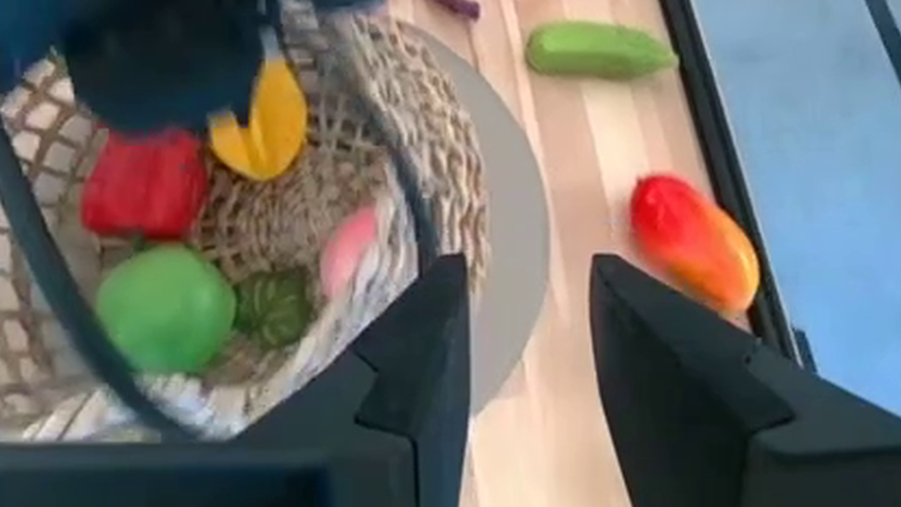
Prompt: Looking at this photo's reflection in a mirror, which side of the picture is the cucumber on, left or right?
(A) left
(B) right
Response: (A) left

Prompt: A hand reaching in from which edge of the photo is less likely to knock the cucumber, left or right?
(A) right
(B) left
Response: (B) left

